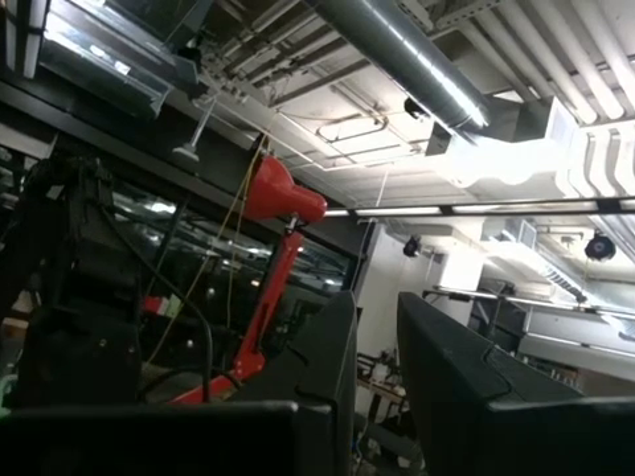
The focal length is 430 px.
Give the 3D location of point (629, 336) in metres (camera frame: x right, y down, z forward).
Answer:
(3.556, 1.126, 4.648)

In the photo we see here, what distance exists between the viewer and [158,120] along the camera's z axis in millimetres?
4698

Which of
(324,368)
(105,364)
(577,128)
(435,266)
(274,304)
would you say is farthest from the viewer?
(435,266)

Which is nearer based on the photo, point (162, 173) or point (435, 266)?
point (162, 173)

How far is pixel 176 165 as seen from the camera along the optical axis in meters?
4.75

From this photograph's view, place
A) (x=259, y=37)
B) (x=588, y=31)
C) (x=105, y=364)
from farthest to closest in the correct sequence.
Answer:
(x=259, y=37)
(x=588, y=31)
(x=105, y=364)

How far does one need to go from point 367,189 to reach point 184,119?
86.17 inches

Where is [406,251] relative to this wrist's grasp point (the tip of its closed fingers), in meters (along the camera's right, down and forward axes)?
(1.165, 0.163, 5.491)

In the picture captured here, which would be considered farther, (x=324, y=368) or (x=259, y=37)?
(x=259, y=37)

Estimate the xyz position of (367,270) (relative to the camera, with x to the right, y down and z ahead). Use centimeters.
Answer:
(63.2, 40.4, 537.5)

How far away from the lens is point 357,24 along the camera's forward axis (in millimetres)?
1990

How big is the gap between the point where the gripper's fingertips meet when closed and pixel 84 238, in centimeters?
38.6

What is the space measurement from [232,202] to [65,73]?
201.8cm

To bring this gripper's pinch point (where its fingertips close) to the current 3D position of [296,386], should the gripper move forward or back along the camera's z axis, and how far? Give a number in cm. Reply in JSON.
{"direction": "back", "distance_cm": 4.7}

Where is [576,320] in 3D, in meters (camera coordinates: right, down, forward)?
(3.186, 1.018, 5.071)

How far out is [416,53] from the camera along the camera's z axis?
84.82 inches

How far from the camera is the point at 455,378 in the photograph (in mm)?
68

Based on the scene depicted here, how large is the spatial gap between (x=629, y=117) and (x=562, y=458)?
3148 mm

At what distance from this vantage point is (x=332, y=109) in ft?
12.80

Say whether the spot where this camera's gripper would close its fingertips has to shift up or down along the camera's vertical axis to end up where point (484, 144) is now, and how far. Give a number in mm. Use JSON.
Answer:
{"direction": "up", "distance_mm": 608}

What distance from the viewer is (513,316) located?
550.0 cm

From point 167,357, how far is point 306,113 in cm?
283.5

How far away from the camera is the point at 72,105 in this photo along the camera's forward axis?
4355 mm

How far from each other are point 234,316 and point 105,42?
2.93m

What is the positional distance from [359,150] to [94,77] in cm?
260.8

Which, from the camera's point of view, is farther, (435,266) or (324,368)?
(435,266)

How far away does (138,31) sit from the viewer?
326.4cm
